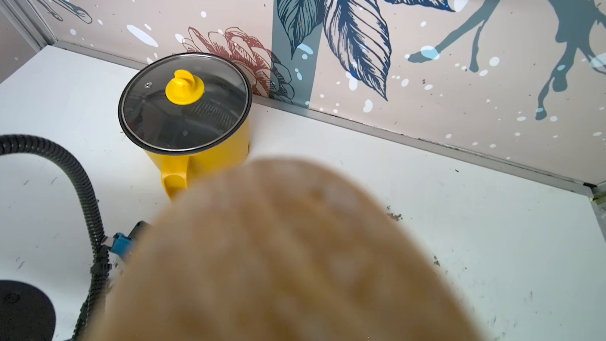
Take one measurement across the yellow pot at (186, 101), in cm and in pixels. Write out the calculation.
Actual size ≈ 16.1 cm
Edges: (135, 143), (250, 86)
Size in pixels = √((250 - 135)² + (143 - 86)²) = 128 px
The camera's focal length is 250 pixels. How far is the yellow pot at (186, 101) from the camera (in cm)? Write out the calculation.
Distance from the camera = focal length × actual size / size in pixels = 250 × 16.1 / 128 = 31.4 cm
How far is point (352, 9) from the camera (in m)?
0.37
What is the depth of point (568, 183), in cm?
46.9
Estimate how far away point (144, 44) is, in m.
0.54
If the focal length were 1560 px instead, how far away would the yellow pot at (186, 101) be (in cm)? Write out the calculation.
Distance from the camera = focal length × actual size / size in pixels = 1560 × 16.1 / 128 = 196.2 cm
